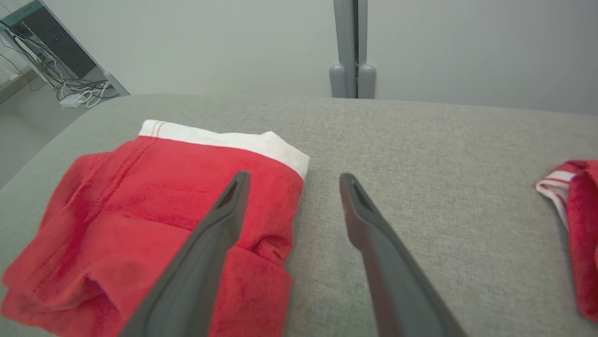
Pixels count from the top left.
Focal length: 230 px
Operator: Is the camera closer to pixel 523,159 than to the garment located at 131,220?
a) Yes
b) No
Robot: b
Operator: How far into the scene is pixel 387,251, counting from the camera?
a) 13 centimeters
b) 7 centimeters
c) 2 centimeters
d) 4 centimeters
Robot: b
Operator: what depth is pixel 310,209 at
a) 50 centimeters
b) 19 centimeters
c) 79 centimeters
d) 31 centimeters
Robot: b
Operator: Pixel 332,186 and pixel 168,106: which is further from the camera?
a) pixel 332,186
b) pixel 168,106
Robot: b
Operator: What's the z-distance of pixel 155,257 from the camera?
a) 22 centimeters
b) 12 centimeters
Robot: b
